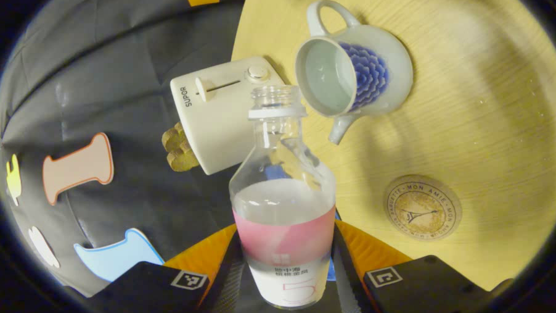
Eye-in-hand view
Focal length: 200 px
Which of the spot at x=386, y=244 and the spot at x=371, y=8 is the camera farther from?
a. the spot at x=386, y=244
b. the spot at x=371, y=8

b

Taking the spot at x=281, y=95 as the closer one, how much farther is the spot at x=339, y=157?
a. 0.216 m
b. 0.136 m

a

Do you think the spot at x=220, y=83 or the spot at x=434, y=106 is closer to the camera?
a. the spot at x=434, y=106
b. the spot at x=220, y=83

a

